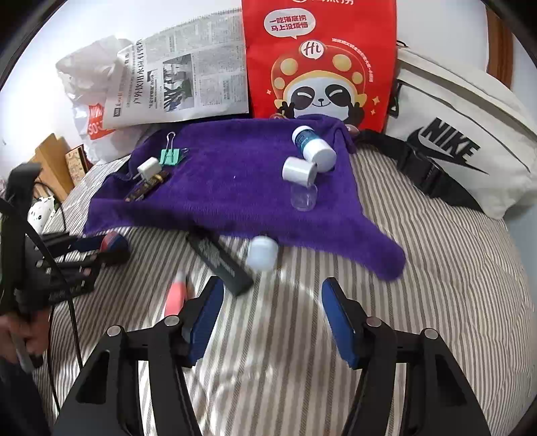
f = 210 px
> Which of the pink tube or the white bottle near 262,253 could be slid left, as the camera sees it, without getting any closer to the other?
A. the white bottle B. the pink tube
B
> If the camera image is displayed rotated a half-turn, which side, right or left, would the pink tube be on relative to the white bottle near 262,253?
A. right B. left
A
